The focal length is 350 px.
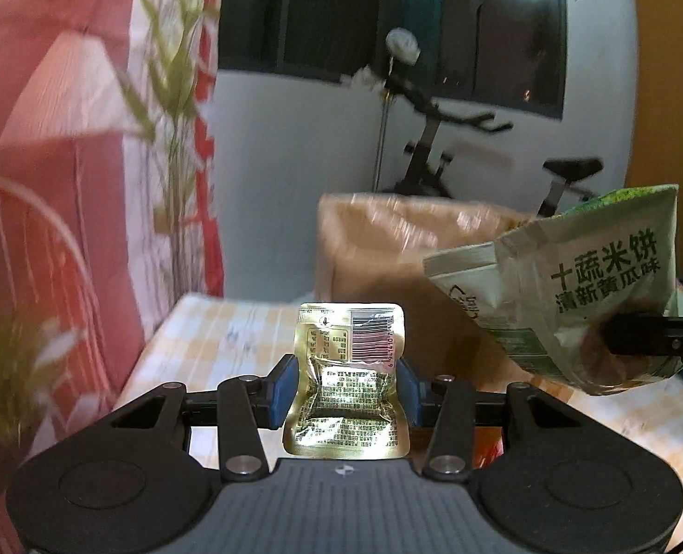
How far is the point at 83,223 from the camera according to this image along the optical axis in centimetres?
31.4

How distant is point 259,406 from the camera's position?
101mm

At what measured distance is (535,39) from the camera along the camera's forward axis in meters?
1.142

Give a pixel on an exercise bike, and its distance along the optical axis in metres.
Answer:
(446, 157), 1.297 metres

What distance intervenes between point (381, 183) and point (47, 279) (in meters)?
1.671

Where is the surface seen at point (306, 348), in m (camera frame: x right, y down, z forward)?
(-0.016, 0.033, 0.160)

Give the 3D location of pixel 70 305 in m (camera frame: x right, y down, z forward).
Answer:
(-0.301, 0.030, 0.298)

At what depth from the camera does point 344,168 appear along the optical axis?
1.566 meters

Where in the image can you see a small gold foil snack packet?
(348, 384)

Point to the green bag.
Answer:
(580,286)

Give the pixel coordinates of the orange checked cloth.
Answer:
(223,333)

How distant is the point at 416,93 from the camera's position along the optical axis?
4.140 ft

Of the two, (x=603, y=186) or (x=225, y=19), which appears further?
(x=603, y=186)

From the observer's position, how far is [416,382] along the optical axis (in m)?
0.113

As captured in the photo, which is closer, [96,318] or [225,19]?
[96,318]

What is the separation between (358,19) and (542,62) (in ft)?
3.139

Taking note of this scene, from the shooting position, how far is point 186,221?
63.6 cm

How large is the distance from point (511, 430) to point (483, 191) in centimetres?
158.7

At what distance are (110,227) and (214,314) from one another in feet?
0.754

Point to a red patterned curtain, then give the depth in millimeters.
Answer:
(75, 152), 277 millimeters

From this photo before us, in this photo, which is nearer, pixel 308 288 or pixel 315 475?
pixel 315 475

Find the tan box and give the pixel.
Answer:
(390, 240)

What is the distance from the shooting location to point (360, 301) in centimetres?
23.9
